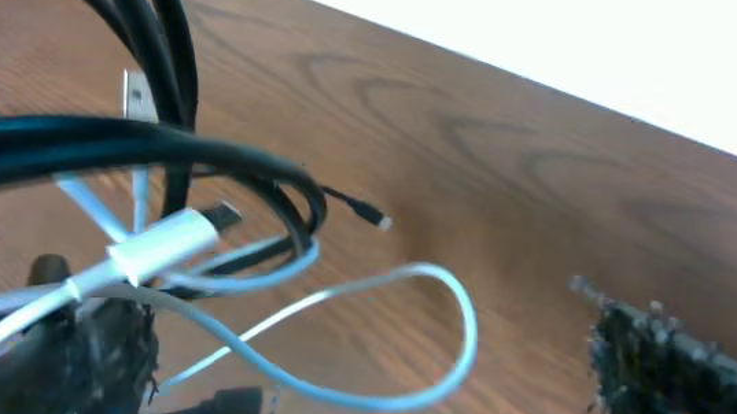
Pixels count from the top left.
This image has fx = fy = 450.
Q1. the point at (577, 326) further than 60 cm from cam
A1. no

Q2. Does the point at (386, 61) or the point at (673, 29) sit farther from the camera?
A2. the point at (386, 61)

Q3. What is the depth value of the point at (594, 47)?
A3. about 42.7 cm

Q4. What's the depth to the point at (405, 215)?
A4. about 43.1 cm

